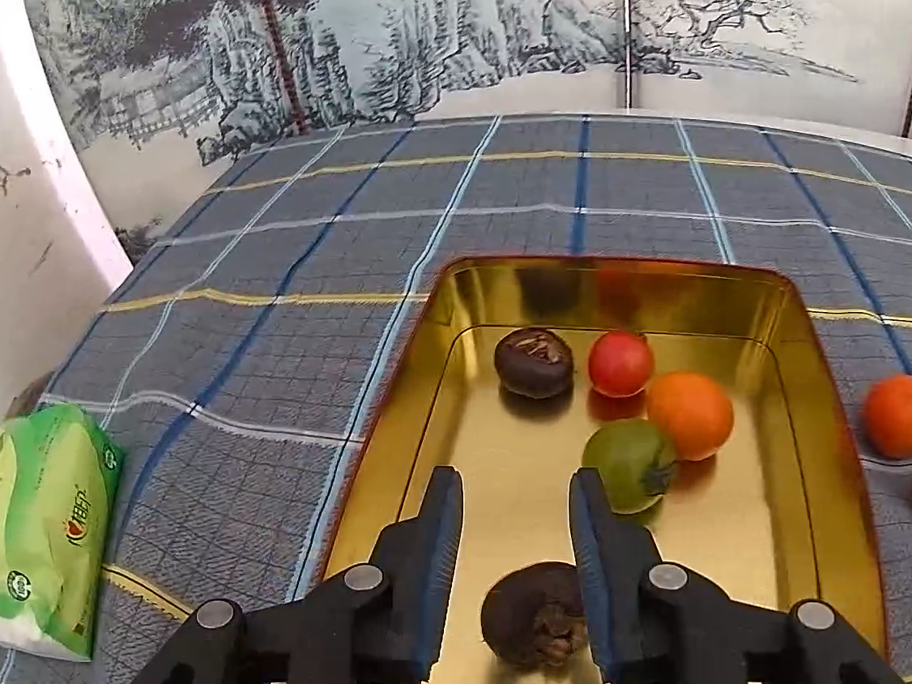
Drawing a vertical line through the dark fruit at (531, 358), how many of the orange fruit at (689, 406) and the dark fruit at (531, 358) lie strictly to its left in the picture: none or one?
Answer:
none
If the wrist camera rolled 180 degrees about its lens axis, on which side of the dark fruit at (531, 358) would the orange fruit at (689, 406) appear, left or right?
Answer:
left
